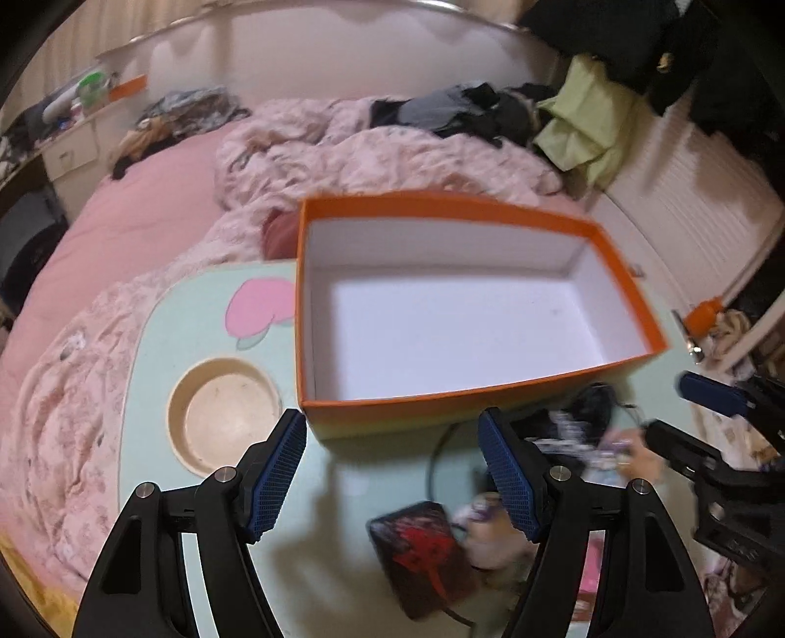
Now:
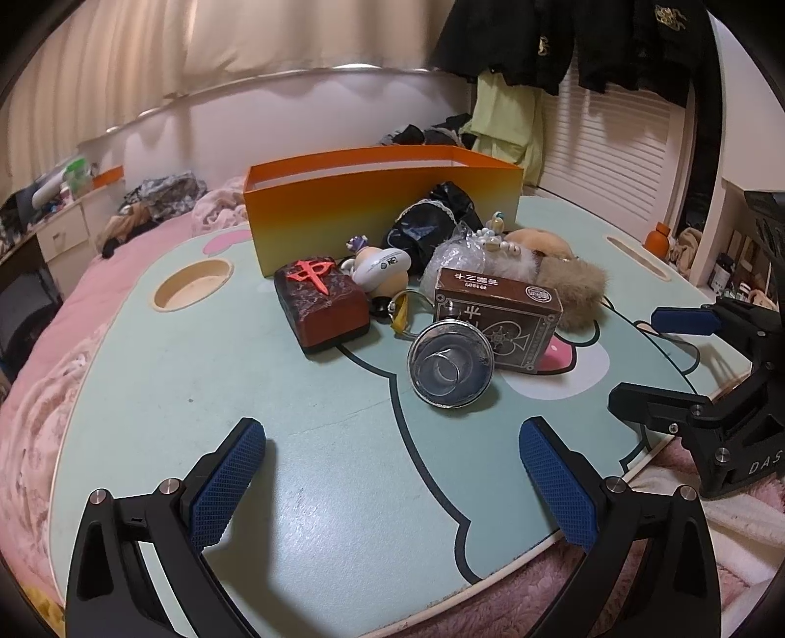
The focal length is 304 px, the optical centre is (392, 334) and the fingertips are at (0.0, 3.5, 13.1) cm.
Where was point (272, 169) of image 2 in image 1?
[337, 204]
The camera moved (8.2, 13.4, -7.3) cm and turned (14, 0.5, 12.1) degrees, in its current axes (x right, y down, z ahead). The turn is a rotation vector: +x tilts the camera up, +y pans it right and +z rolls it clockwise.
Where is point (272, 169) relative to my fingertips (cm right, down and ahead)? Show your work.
In image 1: (337, 204)
Lens distortion: too large to triangulate
Depth by eye ≈ 25.7 cm
Right of the camera ≈ -12.2 cm
Down from the camera ≈ -16.7 cm
From the fingertips = (right, down, depth) - fingertips = (-12.2, -16.7, 25.7) - (0.0, 3.5, 13.1) = (-12.2, -20.2, 12.6) cm
Is that point where the fingertips would close? no
